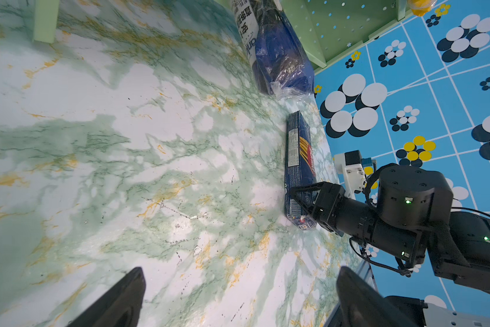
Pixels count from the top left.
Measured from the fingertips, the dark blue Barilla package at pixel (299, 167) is 35.8 cm away.
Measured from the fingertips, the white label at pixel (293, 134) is 42.8 cm away.
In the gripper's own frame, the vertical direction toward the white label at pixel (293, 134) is down.
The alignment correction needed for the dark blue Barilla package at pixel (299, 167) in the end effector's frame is 13.4 cm to the right and 10.5 cm down.
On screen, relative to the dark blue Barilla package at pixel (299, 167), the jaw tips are lower.
